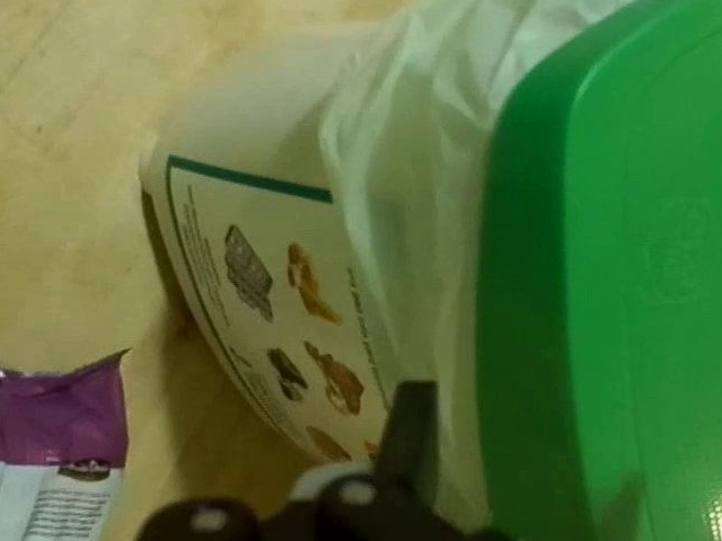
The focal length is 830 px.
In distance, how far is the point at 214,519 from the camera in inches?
4.30

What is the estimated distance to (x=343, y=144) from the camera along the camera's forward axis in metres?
0.213

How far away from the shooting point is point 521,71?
0.571 ft

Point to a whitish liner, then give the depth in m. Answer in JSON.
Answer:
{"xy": [426, 195], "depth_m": 0.193}

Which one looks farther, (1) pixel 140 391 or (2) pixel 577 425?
(1) pixel 140 391

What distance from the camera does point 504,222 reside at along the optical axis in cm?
17.4

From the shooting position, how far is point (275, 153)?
25.1 cm

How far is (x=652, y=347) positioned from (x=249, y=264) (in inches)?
5.47

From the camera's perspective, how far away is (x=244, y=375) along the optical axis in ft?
1.100

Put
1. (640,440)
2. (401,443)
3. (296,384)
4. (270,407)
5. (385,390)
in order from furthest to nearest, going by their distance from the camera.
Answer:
(270,407) > (296,384) > (385,390) > (640,440) > (401,443)

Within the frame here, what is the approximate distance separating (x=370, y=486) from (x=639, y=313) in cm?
9.3

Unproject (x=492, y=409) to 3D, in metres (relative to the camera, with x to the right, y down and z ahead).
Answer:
(0.031, 0.033, 0.195)

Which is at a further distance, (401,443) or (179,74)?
(179,74)

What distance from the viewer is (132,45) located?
1.088 ft

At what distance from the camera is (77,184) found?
1.061 ft

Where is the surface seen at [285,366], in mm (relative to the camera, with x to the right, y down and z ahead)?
(-26, 34, 296)

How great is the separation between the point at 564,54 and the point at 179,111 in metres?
0.185
